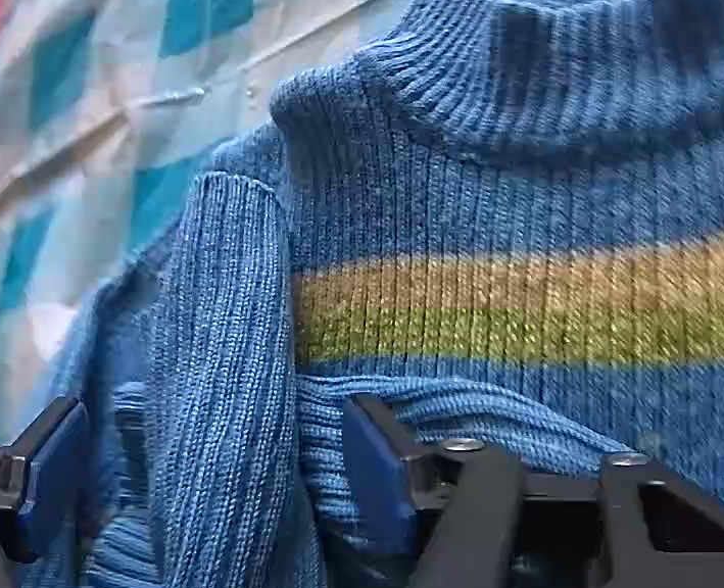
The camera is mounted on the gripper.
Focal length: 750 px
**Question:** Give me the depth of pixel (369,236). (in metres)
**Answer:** 0.19m

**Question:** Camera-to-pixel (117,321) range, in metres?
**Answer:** 0.25m

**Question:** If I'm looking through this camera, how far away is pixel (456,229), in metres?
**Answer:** 0.17m

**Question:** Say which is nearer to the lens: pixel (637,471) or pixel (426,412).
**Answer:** pixel (637,471)

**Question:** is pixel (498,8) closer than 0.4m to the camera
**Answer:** yes

